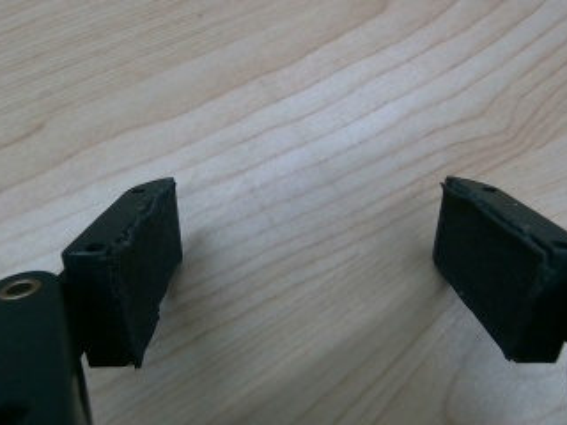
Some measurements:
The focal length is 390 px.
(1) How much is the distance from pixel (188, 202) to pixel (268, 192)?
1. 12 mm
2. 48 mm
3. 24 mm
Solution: 3
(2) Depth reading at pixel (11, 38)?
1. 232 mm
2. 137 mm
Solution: 2
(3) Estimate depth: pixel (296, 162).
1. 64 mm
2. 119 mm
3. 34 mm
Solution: 2
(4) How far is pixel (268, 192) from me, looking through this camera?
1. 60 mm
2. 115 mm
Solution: 2
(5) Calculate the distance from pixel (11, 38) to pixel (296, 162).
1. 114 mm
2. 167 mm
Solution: 1
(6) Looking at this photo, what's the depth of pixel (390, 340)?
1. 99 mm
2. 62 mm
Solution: 1
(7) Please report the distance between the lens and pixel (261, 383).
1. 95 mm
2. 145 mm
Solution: 1
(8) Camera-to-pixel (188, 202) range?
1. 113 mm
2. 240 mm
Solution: 1
